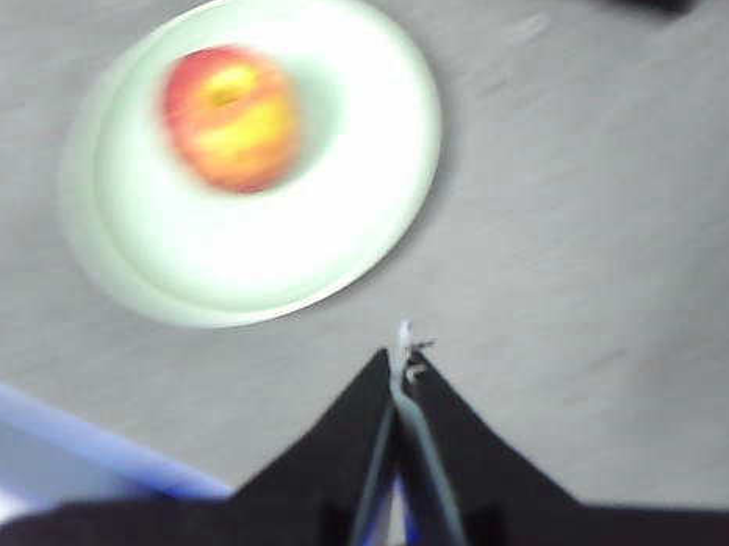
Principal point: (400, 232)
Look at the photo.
Question: Please provide the camera-relative position of the apple as an (x, y, z) triple in inches, using the convention x right, y down, z forward.
Answer: (-3.3, -2.4, 13.6)

